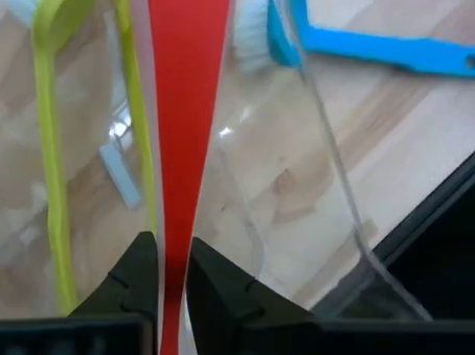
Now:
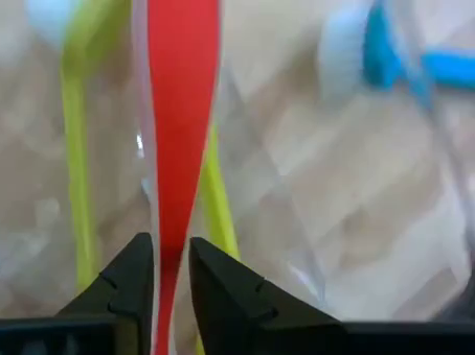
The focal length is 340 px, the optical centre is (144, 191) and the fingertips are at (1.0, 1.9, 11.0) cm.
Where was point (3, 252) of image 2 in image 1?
out of view
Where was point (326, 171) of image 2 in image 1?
[255, 138]
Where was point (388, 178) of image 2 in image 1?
[308, 143]
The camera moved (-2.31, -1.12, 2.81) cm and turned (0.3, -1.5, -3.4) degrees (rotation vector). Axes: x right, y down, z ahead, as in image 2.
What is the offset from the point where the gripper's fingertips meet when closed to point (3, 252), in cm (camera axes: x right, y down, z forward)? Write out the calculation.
In image 1: out of view, so can't triangulate
Estimated depth ≈ 16.7 cm
Right of the camera = (x − centre x) × depth ÷ focal length = (3 − 144) × 16.7 ÷ 340 = -6.9 cm
Down from the camera = (y − centre y) × depth ÷ focal length = (252 − 191) × 16.7 ÷ 340 = 3.0 cm
From the fingertips = (right, down, depth) − fingertips = (-6.9, 3.0, 16.7) − (1.0, 1.9, 11.0) = (-7.9, 1.1, 5.7) cm
Is that point where the fingertips would close? no
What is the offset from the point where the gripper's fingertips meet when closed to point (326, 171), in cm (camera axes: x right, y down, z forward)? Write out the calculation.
In image 1: (255, 138)
Lens distortion: small
With the camera's turn undone = (255, 138) rotated by (-0.3, 1.5, 3.4) degrees = (268, 146)
Parallax in x = 268 − 326 = -58 px
Pixels from centre = 268 − 144 = 124 px
Depth = (focal length × move right − pixels from centre × move ahead) ÷ parallax = (340 × (-2.31) − 124 × 2.81) ÷ (-58) = (-785.4 − 348.44) ÷ (-58) = -1133.84 ÷ (-58) = 19.5 cm
Right of the camera ≈ 10.6 cm
Down from the camera ≈ -1.1 cm
From the fingertips = (right, down, depth) − fingertips = (10.6, -1.1, 19.5) − (1.0, 1.9, 11.0) = (9.6, -3.0, 8.5) cm
Is that point where the fingertips would close? no
